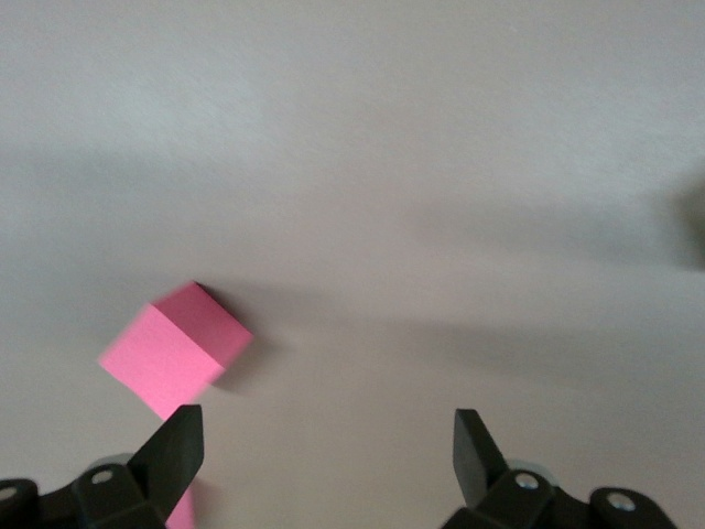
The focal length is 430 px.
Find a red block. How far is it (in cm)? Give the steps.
Location: (177, 347)
Edges: (135, 393), (218, 302)
Apparent size = √((218 - 135)² + (393 - 302)²) = 123 px
Real size ≈ 8.1 cm
Depth = focal length × real size / apparent size = 430 × 8.1 / 123 = 28.3 cm
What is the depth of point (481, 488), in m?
0.116
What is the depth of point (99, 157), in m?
0.304
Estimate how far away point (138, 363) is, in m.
0.274
